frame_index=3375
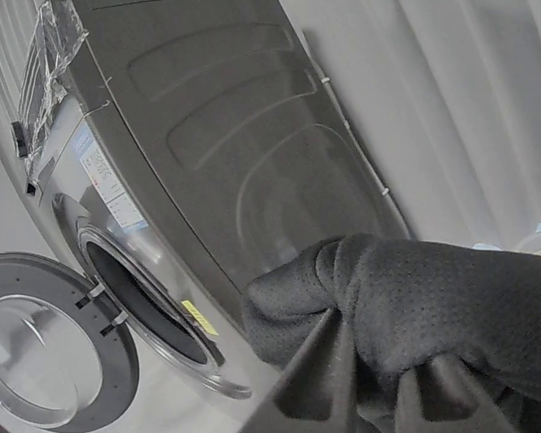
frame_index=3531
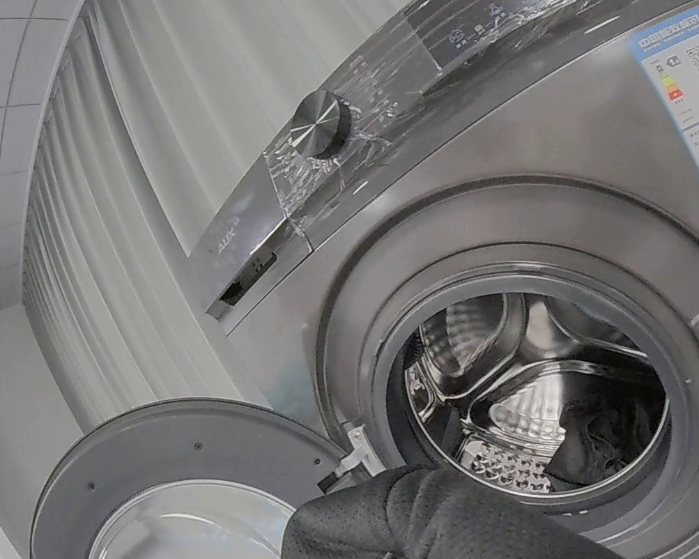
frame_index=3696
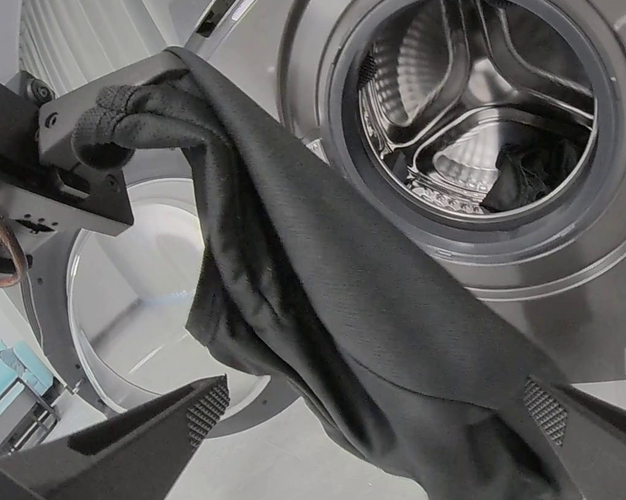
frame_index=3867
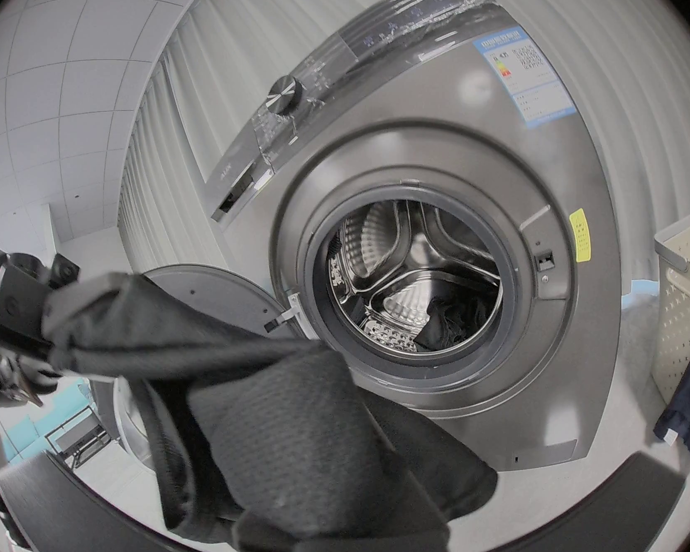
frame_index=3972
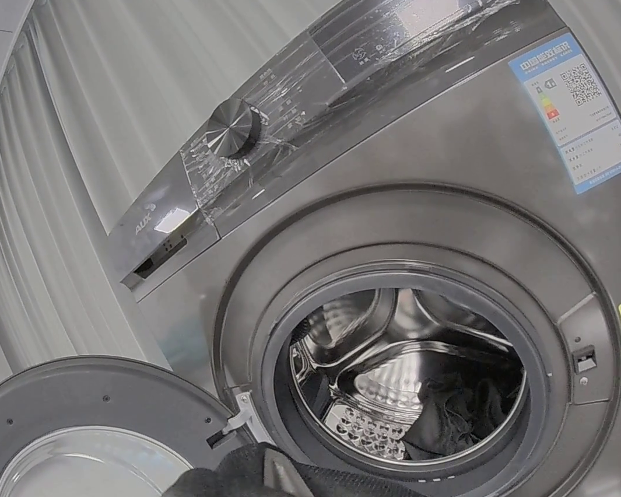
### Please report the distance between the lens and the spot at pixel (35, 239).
Estimated at 139.8 centimeters.

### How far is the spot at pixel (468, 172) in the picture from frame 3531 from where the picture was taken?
Roughly 26.1 centimeters from the viewpoint.

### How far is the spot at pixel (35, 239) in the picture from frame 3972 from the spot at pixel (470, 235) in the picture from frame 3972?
About 213.5 centimeters, straight-line.

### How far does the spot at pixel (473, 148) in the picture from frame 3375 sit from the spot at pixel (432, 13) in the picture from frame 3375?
About 30.6 centimeters apart.

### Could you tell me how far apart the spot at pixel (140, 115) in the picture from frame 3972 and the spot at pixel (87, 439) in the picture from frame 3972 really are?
roughly 109.2 centimeters

